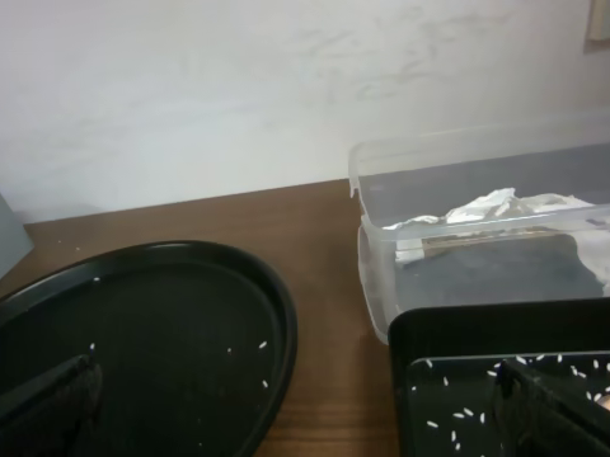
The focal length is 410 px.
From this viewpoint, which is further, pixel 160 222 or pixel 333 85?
pixel 160 222

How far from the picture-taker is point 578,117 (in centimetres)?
55.0

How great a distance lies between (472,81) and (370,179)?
225 mm

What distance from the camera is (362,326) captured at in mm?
347

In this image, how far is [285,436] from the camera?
270 millimetres

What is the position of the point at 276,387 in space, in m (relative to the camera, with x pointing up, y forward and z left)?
(-0.109, 0.281, 0.020)

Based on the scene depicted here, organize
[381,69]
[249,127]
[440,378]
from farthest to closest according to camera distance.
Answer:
[249,127]
[381,69]
[440,378]

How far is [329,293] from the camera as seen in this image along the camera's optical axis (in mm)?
391

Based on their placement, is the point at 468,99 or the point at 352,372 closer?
the point at 352,372

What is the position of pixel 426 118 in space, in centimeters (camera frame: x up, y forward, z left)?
(15.0, 56.5, -16.5)

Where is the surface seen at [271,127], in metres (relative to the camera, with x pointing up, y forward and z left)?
(0.142, 0.582, 0.048)

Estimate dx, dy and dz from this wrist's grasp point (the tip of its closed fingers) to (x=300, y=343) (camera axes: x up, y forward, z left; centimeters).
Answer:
(-6.0, 24.6, 0.1)

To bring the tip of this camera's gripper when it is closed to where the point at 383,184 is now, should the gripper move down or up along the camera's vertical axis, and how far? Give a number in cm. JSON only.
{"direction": "up", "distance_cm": 8.2}

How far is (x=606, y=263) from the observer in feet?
1.070

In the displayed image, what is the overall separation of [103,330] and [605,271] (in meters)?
0.438

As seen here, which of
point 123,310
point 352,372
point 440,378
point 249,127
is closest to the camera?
point 440,378

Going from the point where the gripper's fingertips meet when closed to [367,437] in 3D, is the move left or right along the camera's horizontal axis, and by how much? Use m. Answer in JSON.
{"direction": "right", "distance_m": 0.042}

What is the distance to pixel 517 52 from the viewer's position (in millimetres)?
518

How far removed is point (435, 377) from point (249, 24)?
0.457m

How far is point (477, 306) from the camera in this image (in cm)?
28.6

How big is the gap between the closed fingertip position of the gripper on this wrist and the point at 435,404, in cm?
21.1

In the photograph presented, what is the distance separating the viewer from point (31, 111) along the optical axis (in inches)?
22.97

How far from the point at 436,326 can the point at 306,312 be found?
12.2cm

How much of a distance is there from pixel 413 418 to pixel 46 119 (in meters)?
0.621

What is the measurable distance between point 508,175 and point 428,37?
204 mm

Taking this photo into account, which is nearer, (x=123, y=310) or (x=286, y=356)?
(x=286, y=356)

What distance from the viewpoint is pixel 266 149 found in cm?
59.9
